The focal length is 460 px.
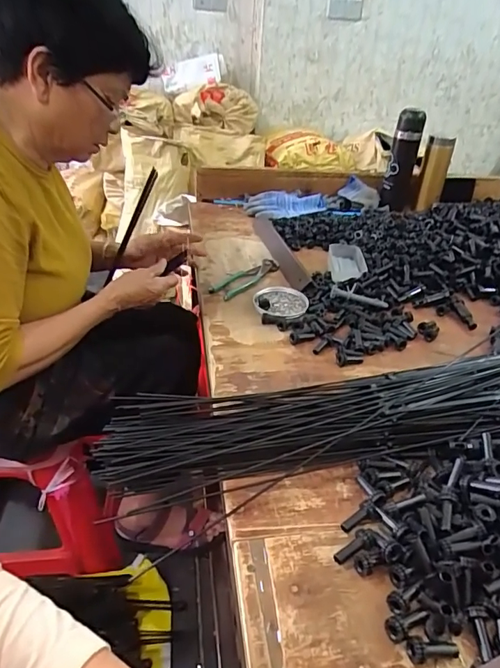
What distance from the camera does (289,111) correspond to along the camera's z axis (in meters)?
2.455

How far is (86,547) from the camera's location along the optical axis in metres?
1.026

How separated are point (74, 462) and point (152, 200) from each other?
1.321 m

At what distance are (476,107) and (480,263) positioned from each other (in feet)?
6.759

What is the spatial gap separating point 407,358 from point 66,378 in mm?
552

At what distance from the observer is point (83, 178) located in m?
2.362

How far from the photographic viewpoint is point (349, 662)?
1.161 feet

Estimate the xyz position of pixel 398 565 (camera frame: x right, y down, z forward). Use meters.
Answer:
(0.130, 0.201, 0.401)

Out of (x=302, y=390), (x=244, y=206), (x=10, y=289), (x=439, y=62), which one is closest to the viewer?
(x=302, y=390)

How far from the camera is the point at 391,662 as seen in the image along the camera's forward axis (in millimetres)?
355

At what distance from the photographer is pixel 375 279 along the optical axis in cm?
80.1

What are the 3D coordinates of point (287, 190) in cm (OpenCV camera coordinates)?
(9.4, -35.6, 114.3)

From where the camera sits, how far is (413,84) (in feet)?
7.723

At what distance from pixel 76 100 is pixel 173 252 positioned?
29.4cm

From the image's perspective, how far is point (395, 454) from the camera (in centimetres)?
50.5

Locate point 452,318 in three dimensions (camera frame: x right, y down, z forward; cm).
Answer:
(33.4, -2.6, 75.6)

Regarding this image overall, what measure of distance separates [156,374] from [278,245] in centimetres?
36.5

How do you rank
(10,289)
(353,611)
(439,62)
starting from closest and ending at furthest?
(353,611)
(10,289)
(439,62)

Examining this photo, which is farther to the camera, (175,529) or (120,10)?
(175,529)

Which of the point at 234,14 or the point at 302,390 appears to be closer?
the point at 302,390

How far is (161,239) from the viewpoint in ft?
2.769

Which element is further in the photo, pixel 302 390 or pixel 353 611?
pixel 302 390

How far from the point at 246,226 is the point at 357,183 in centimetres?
31.6
